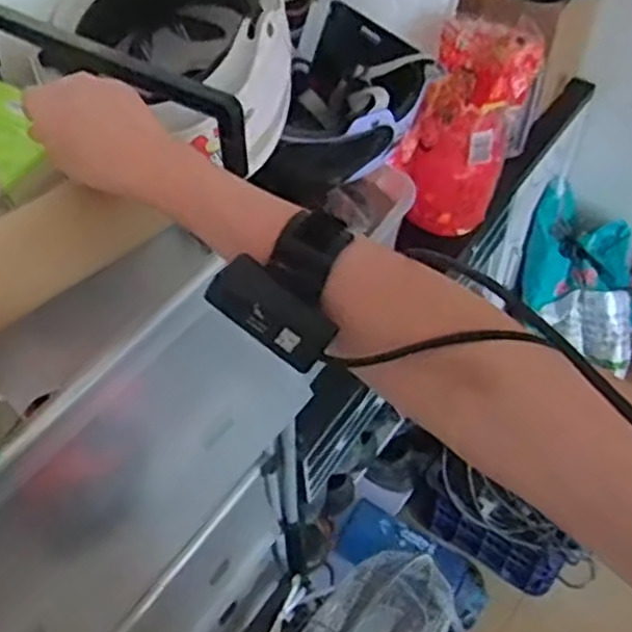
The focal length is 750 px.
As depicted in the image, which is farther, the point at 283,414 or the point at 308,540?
the point at 308,540

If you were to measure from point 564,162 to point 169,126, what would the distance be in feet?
3.35

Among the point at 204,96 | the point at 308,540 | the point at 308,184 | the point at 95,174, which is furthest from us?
the point at 308,540

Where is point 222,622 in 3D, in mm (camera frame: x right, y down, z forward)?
(-131, 431, 1040)

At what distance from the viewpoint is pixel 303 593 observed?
1056mm

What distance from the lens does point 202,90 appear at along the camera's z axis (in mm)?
529

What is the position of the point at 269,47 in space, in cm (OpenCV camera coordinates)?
(-3.7, -21.3, 60.8)

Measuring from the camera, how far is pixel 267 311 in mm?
403

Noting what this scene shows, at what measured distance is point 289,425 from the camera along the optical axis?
33.81 inches

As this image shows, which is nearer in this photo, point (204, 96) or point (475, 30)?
point (204, 96)

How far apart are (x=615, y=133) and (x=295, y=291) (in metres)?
1.20

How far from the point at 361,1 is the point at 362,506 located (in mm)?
914

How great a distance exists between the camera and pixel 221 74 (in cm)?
61.3

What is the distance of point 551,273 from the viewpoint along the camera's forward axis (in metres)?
1.47

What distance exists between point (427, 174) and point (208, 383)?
451 mm

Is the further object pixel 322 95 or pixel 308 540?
pixel 308 540

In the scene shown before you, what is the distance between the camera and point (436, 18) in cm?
95.4

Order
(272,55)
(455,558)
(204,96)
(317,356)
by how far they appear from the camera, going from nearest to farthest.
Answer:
(317,356), (204,96), (272,55), (455,558)

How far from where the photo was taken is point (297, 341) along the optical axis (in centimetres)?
40.5

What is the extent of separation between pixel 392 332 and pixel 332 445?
0.59m

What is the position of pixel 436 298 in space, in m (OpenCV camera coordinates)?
(0.066, -0.009, 0.419)

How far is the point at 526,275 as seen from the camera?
4.702ft

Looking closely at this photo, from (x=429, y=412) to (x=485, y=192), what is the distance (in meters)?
0.69
